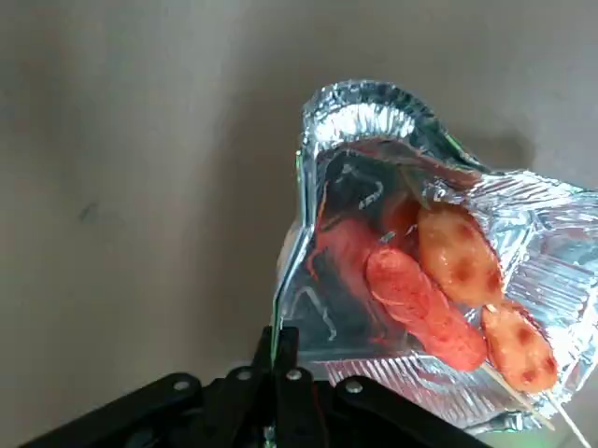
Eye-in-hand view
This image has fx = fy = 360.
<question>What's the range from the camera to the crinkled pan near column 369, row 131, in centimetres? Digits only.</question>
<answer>14.8</answer>
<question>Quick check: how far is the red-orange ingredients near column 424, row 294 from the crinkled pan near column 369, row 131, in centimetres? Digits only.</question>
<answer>7.6</answer>
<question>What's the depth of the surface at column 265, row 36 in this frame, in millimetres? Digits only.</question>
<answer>191</answer>
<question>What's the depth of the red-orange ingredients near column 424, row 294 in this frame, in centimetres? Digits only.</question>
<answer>16.3</answer>
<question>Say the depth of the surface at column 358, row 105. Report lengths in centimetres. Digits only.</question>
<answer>14.9</answer>
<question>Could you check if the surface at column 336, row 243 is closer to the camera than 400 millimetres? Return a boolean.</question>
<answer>true</answer>
